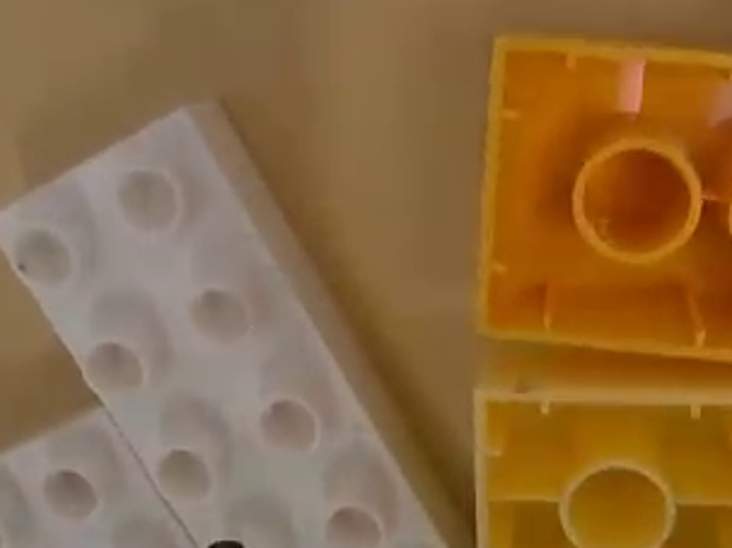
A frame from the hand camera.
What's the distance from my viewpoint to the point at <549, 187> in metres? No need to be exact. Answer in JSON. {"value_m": 0.10}
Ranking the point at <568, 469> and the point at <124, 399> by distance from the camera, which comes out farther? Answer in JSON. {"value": "point at <124, 399>"}
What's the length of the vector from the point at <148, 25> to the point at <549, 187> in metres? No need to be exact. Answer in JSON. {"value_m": 0.06}
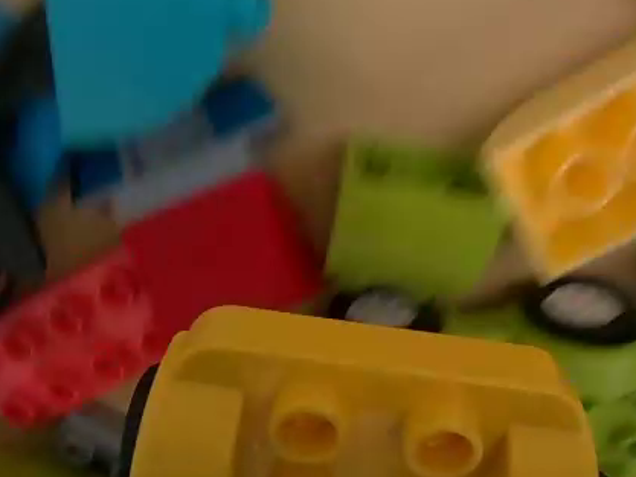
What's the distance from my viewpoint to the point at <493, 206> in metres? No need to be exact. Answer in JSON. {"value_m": 0.12}
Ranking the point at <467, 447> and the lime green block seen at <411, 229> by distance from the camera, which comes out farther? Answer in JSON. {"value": "lime green block seen at <411, 229>"}
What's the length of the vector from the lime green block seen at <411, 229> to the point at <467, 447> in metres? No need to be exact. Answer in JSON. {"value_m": 0.06}
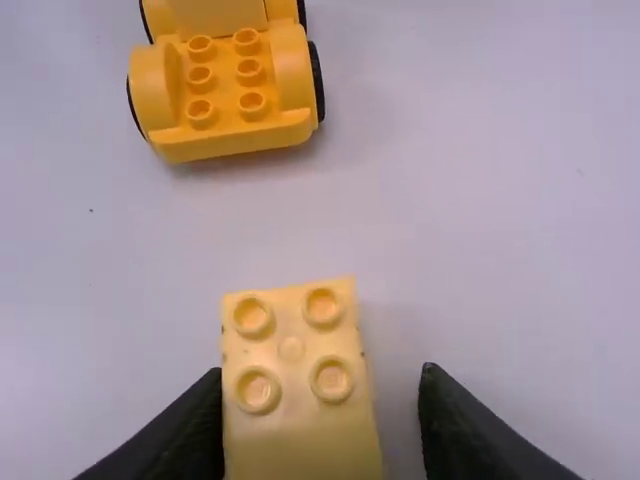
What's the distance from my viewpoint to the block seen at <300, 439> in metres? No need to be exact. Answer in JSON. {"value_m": 0.08}
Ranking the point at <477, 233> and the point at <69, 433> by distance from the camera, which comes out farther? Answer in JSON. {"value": "point at <477, 233>"}
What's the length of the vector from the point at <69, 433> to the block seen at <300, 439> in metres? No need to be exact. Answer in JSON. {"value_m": 0.06}
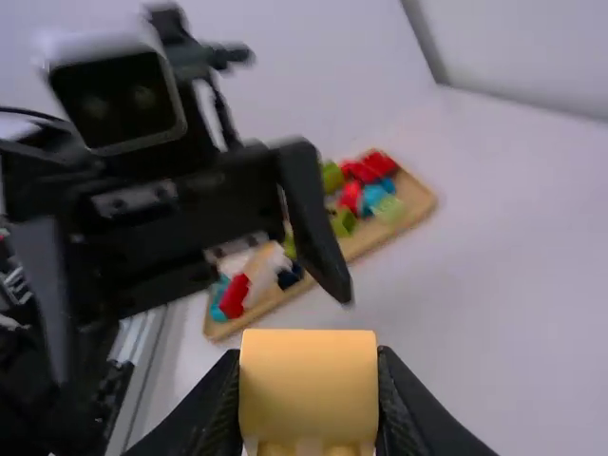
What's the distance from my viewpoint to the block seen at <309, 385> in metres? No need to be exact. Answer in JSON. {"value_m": 0.08}
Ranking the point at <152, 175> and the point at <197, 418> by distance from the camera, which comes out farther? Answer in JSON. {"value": "point at <152, 175>"}
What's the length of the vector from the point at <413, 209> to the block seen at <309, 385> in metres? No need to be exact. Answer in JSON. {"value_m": 0.44}
